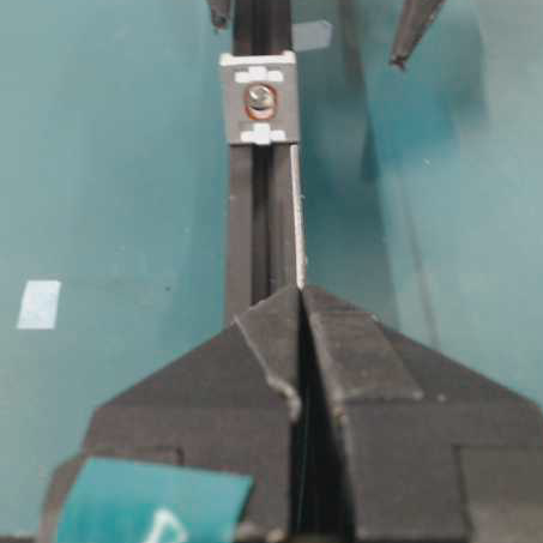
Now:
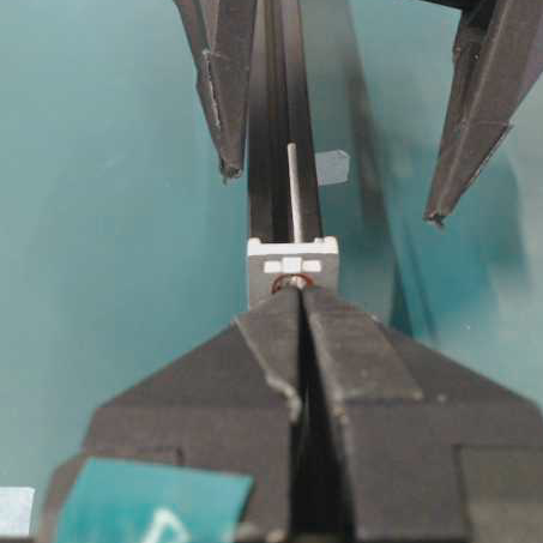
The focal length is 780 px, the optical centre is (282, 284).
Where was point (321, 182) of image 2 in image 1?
[306, 47]
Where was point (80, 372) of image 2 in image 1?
[94, 201]
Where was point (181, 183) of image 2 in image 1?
[181, 50]
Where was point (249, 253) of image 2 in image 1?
[222, 65]
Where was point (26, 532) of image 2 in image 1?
[51, 318]
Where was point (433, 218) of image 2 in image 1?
[396, 62]
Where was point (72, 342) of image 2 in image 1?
[86, 178]
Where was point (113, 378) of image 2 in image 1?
[121, 205]
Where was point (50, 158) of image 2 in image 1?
[65, 32]
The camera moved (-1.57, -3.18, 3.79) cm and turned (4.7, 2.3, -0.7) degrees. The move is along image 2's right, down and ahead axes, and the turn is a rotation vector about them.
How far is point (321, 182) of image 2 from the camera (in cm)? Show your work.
In image 1: (306, 47)
Lens distortion: small
Without the rotation = (306, 47) rotated by (-4.7, -2.3, 0.7) degrees = (277, 116)
Shift in y = 116 − 182 = -66 px
Pixels from centre = 116 − 284 = -168 px
Depth = (focal length × move down − pixels from centre × move ahead) ÷ shift = (780 × (-3.18) − (-168) × 3.79) ÷ (-66) = (-2480.4 − (-636.72)) ÷ (-66) = -1843.68 ÷ (-66) = 27.9 cm
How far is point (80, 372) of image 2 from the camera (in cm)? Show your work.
In image 1: (94, 201)
Lens distortion: small
Without the rotation = (94, 201) rotated by (-4.7, -2.3, 0.7) degrees = (62, 262)
Shift in y = 262 − 372 = -110 px
Pixels from centre = 262 − 284 = -22 px
Depth = (focal length × move down − pixels from centre × move ahead) ÷ shift = (780 × (-3.18) − (-22) × 3.79) ÷ (-110) = (-2480.4 − (-83.38)) ÷ (-110) = -2397.02 ÷ (-110) = 21.8 cm
